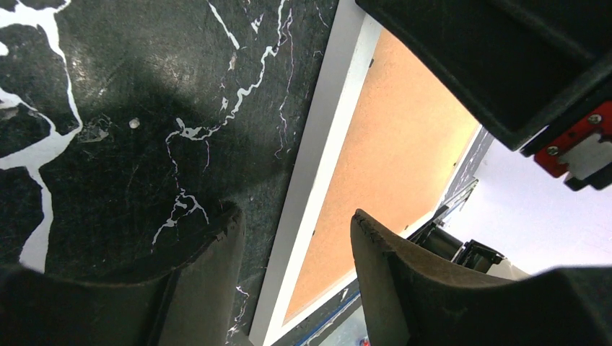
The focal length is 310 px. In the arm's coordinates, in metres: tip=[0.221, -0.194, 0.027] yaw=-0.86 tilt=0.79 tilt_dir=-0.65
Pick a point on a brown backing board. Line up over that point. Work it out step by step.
Brown backing board: at (413, 125)
Going straight down, the gripper lands at: (269, 192)
Gap right in the image ≈ 0.132 m
Gap up in the image ≈ -0.015 m, ignoring height (the point only appears above the landing spot because of the viewpoint)
Image right, in the arm's axes = (cos(yaw), sin(yaw)) = (cos(-0.86), sin(-0.86)) = (0.652, -0.758)
Image up, in the arm's axes = (-sin(yaw), cos(yaw)) = (0.758, 0.652)
Move = gap right * image right + gap up * image up = 0.132 * (0.652, -0.758) + (-0.015) * (0.758, 0.652) = (0.075, -0.110) m
New position = tip + move = (0.221, -0.194) + (0.075, -0.110) = (0.296, -0.304) m
Length of the move = sqrt(0.075^2 + (-0.110)^2) = 0.133 m
Lined up already (within 0.02 m)? 0.133 >= 0.02, so no
